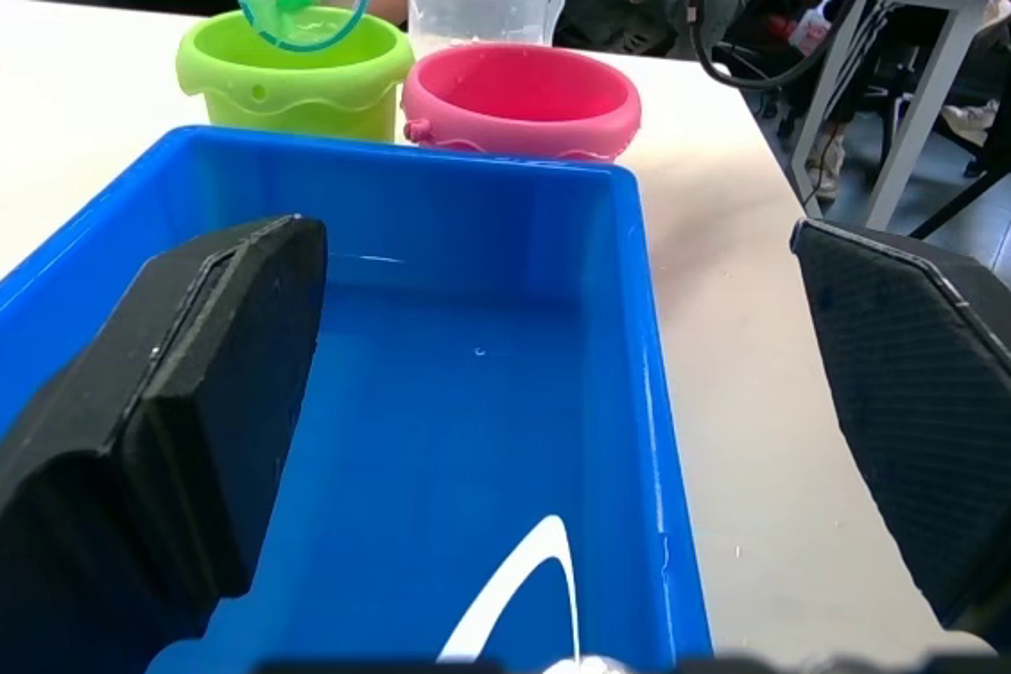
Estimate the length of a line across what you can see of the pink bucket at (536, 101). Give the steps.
True span ~ 10.8 cm
Endpoints: (403, 89), (640, 111)
Apparent span = sqrt((640 - 403)**2 + (111 - 89)**2) = 238 px
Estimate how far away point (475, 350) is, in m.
0.297
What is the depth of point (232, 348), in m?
0.063
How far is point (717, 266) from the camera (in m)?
0.388
